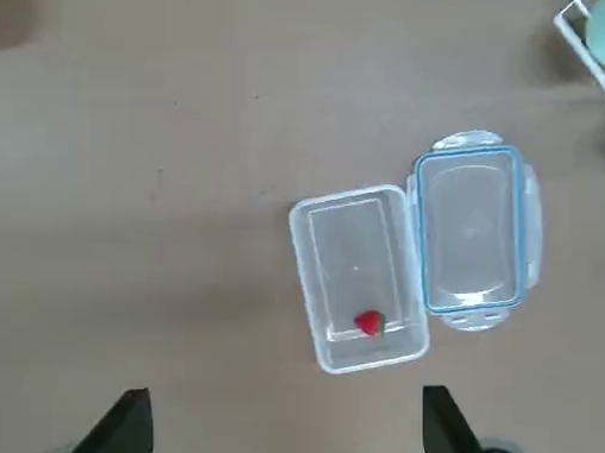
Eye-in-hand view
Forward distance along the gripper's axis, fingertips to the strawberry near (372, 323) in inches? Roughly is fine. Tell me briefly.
Close to 16 inches.
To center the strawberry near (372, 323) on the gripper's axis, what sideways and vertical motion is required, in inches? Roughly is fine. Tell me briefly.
Move 3 inches right and 4 inches down.
